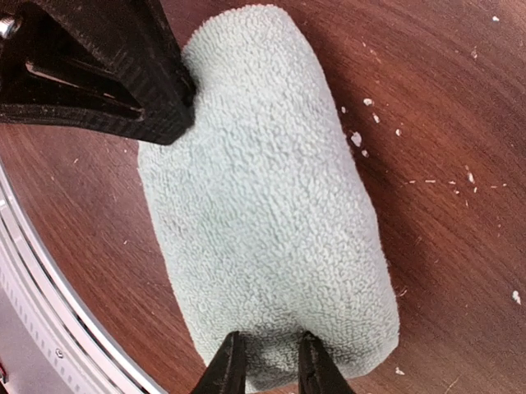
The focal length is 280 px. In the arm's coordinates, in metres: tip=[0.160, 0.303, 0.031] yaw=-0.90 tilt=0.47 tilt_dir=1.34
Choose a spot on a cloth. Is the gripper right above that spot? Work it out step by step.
Cloth: at (261, 211)
Spot straight below the gripper: (271, 344)
Error right in the picture ~ 0.002 m
Error up in the picture ~ 0.051 m
Picture right, in the arm's axes = (cos(yaw), sin(yaw)) = (cos(-0.90), sin(-0.90)) = (0.622, -0.783)
Picture up, in the arm's axes = (-sin(yaw), cos(yaw)) = (0.783, 0.622)
Move = error right * picture right + error up * picture up = 0.002 * (0.622, -0.783) + 0.051 * (0.783, 0.622) = (0.041, 0.030) m
Goal = tip + move = (0.160, 0.303) + (0.041, 0.030) = (0.201, 0.333) m
Length of the move = sqrt(0.041**2 + 0.030**2) = 0.051 m
Lined up (within 0.02 m)? 0.051 >= 0.02, so no
